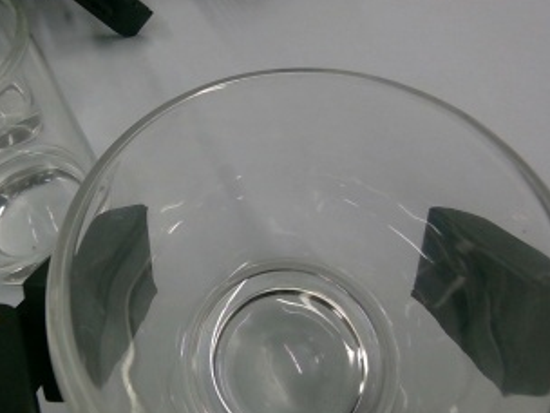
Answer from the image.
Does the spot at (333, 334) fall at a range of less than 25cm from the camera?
Yes
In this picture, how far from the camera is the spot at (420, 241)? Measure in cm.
About 12.2cm
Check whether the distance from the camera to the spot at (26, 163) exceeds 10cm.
Yes
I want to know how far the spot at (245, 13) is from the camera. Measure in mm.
About 245mm
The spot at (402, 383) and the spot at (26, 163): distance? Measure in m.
About 0.173m
